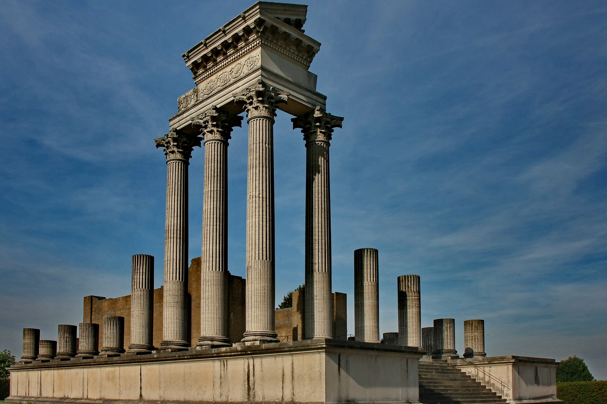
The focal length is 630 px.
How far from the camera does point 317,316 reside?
2589 centimetres

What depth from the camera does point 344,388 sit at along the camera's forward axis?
20260 millimetres

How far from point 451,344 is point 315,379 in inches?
595

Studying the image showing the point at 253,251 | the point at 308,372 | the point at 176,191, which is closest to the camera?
the point at 308,372

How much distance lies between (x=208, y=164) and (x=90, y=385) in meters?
12.3

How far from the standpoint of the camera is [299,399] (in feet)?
66.8

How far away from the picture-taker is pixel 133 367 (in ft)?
90.5

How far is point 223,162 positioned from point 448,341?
49.4 feet

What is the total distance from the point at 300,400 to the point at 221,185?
10761 mm

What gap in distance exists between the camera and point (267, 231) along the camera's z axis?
2517 centimetres

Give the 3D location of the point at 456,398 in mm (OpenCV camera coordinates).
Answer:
(6464, 8292, 26834)

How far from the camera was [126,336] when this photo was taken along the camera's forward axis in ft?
129

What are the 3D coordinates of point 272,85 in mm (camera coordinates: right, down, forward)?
(-1319, -4968, 27007)

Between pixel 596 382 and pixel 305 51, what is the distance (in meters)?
27.4

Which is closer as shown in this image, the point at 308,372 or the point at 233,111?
the point at 308,372

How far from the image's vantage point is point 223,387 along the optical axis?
76.0 feet

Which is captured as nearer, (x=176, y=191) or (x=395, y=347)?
(x=395, y=347)

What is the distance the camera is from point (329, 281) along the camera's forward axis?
26.5 m

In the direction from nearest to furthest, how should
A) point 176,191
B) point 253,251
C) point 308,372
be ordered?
point 308,372, point 253,251, point 176,191

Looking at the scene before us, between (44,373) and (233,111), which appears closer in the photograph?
(233,111)

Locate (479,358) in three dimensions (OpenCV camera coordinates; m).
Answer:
(8.50, 7.56, 30.70)

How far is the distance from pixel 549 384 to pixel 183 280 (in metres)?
19.0

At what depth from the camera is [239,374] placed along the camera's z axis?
2272 cm
